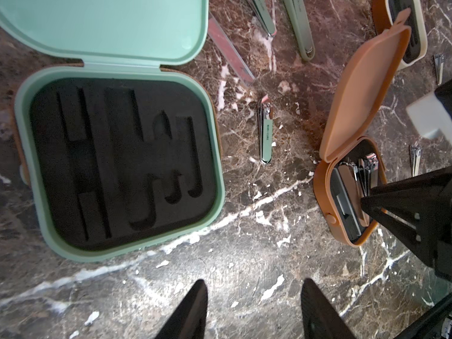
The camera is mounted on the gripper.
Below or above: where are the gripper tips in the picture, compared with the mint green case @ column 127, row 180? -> In the picture, the gripper tips are below the mint green case @ column 127, row 180.
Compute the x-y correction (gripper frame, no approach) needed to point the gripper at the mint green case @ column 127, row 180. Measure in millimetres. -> The alignment correction needed for the mint green case @ column 127, row 180 in gripper coordinates is 84 mm left and 24 mm up.
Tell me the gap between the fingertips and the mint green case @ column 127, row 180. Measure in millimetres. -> The mint green case @ column 127, row 180 sits 104 mm from the gripper's fingertips.
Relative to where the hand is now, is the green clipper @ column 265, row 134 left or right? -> Relative to the end effector, the green clipper @ column 265, row 134 falls on the right.
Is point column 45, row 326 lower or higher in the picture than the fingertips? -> Point column 45, row 326 is lower in the picture.
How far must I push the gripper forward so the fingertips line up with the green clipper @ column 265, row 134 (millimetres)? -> Measured along the approach axis, the fingertips are short of the green clipper @ column 265, row 134 by 125 mm.
